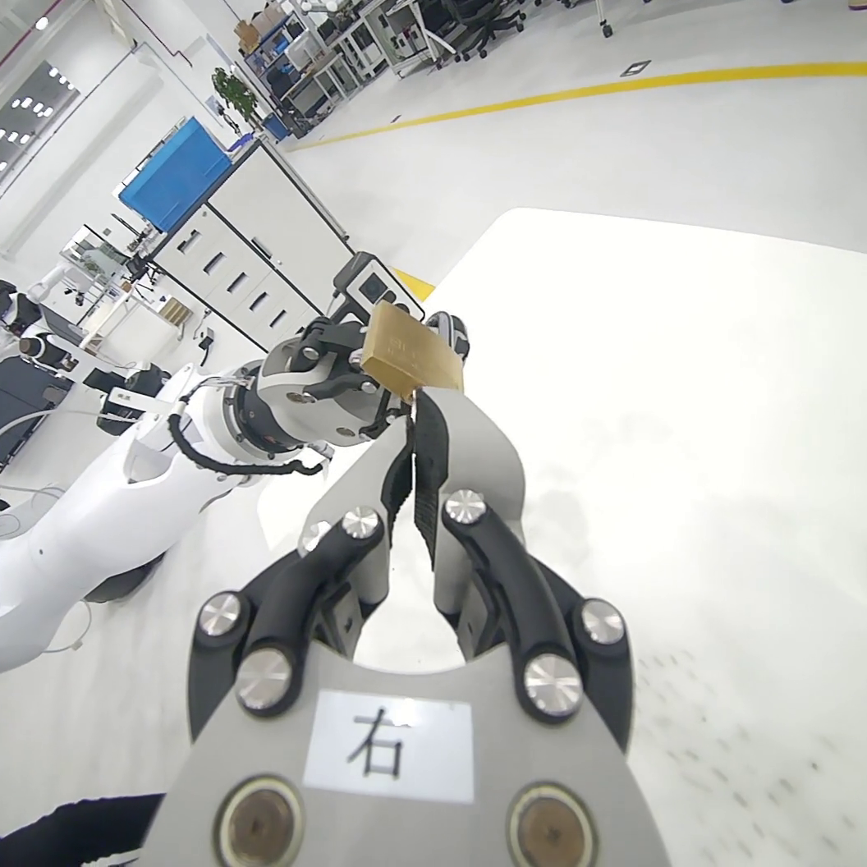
Longest visible extent of the white label at 433,763?
(a) 4.6 centimeters (b) 2.4 centimeters (c) 1.2 centimeters
=> b
Tell me the distance from the camera to the white label at 433,763.
(a) 1.7 centimeters (b) 5.4 centimeters (c) 2.5 centimeters (d) 3.7 centimeters
=> b
